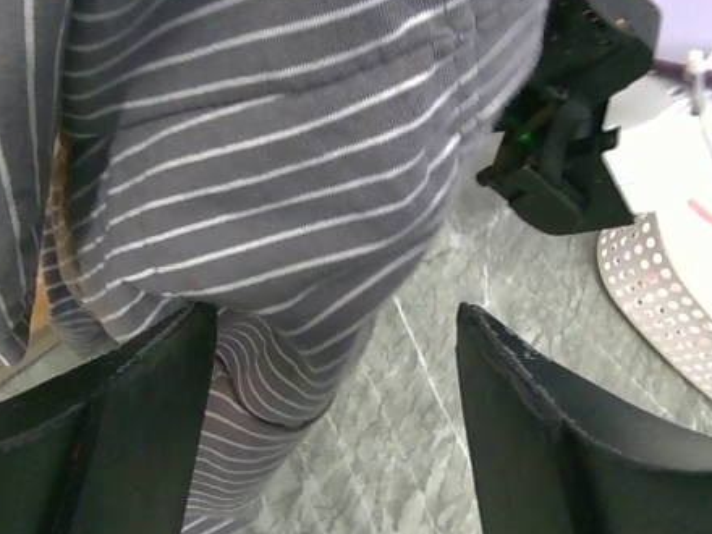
Looking at this photo, what's the depth of pixel (609, 426)? Answer in cm. Leave out the unit.
7.8
how far away is pixel (292, 83) from the camera in this shot
Answer in cm. Leave out the unit.
10.6
What's the distance from my viewpoint to pixel (707, 364)? Answer in cm. Leave out the unit.
46.2
What depth would a depth sensor at the camera report for pixel (335, 500)? Answer in cm. Leave out the unit.
34.7
Does pixel (641, 88) appear closer to the camera than pixel (118, 227) in this picture?
No
